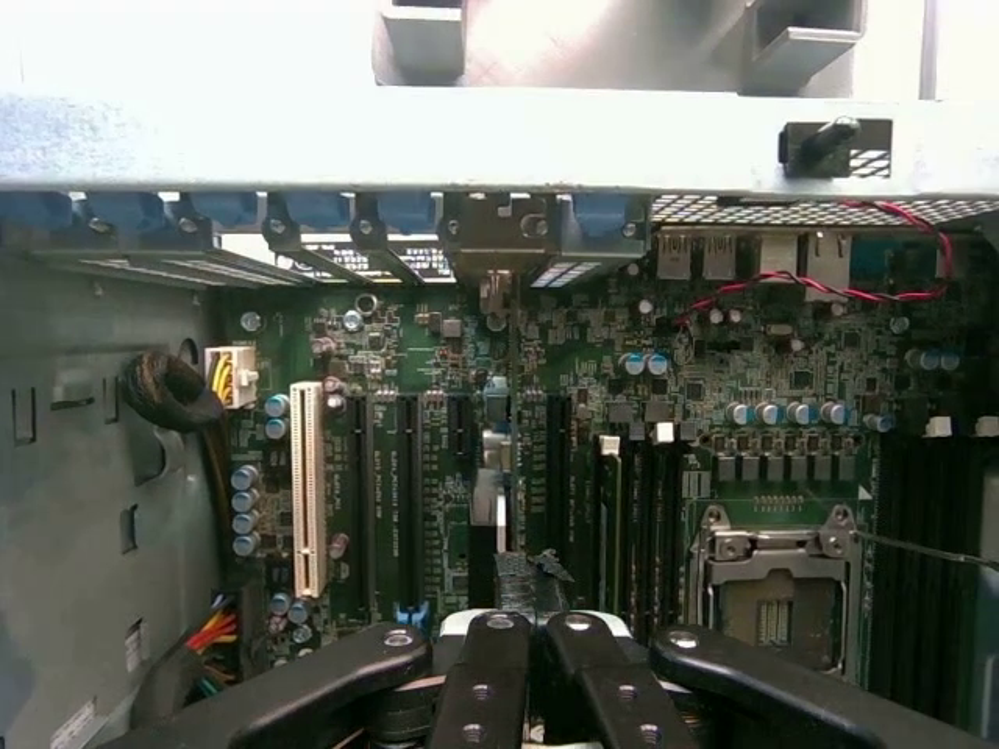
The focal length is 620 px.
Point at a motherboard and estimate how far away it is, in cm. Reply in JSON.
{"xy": [650, 429], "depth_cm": 24.9}
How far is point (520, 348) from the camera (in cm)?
25.4
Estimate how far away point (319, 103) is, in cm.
10.0
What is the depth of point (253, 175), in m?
0.102
